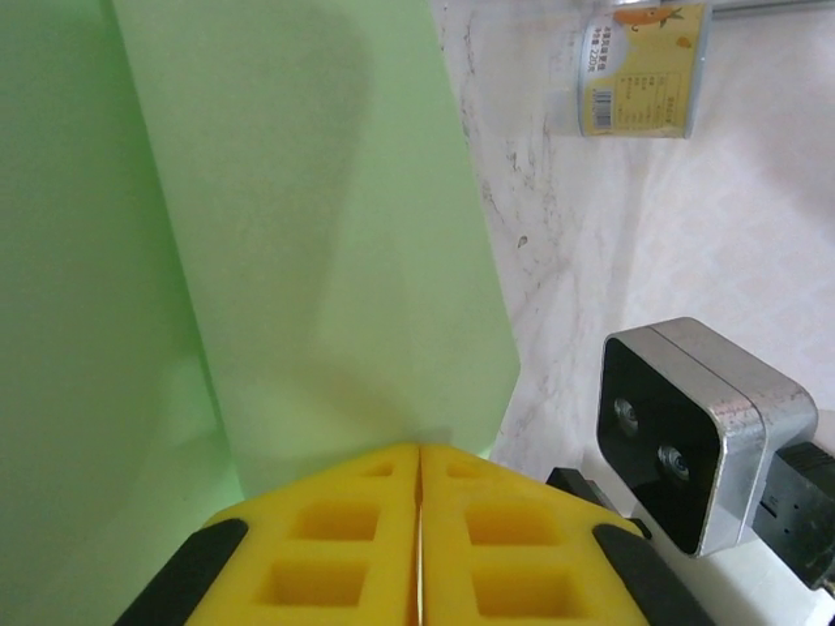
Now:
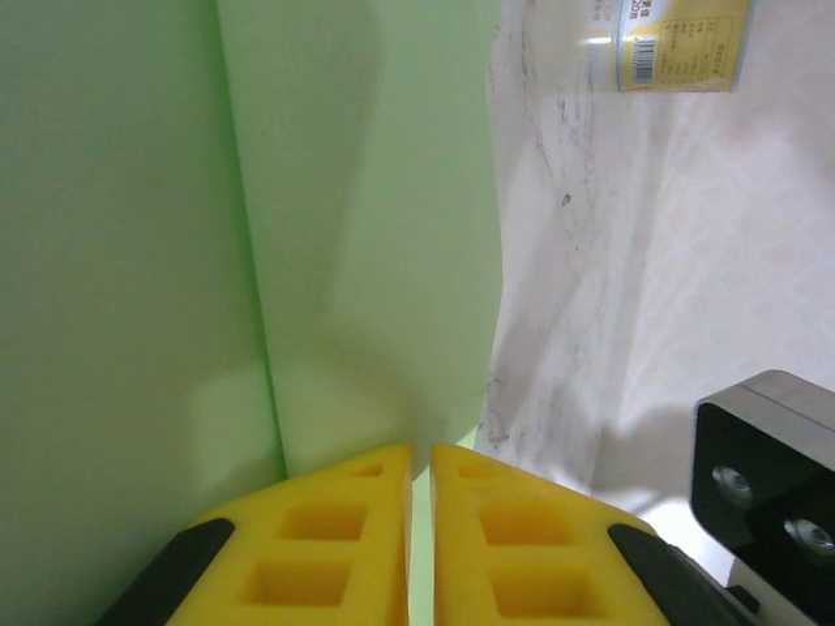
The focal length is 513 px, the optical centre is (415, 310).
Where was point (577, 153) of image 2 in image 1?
[534, 197]
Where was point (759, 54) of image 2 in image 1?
[731, 94]
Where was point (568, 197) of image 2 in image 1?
[524, 239]
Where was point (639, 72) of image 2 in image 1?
[599, 119]
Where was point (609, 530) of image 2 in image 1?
on the gripper
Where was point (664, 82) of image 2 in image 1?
[623, 129]
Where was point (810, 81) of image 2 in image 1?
[779, 121]
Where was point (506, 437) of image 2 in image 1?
hidden
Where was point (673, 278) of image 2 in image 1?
[653, 307]
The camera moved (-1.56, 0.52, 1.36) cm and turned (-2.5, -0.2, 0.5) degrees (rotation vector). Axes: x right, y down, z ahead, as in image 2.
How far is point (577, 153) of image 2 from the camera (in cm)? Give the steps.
Same point in image 1: (534, 197)
Lens distortion: small
Corrected for the turn = (534, 197) rotated by (2.5, 0.2, -0.5) degrees = (536, 172)
Disparity in x = 536 - 577 = -41 px
Pixels from centre = 536 - 415 = 121 px
Depth = (focal length * move right - pixels from centre * move ahead) / disparity = (513 * (-1.56) - 121 * 1.36) / (-41) = (-800.28 - 164.56) / (-41) = -964.84 / (-41) = 23.5 cm
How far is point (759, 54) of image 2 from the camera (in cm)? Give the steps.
Same point in image 1: (731, 94)
Lens distortion: small
Corrected for the turn = (731, 94) rotated by (2.5, 0.2, -0.5) degrees = (738, 64)
Disparity in x = 738 - 759 = -21 px
Pixels from centre = 738 - 415 = 323 px
Depth = (focal length * move right - pixels from centre * move ahead) / disparity = (513 * (-1.56) - 323 * 1.36) / (-21) = (-800.28 - 439.28) / (-21) = -1239.56 / (-21) = 59.0 cm
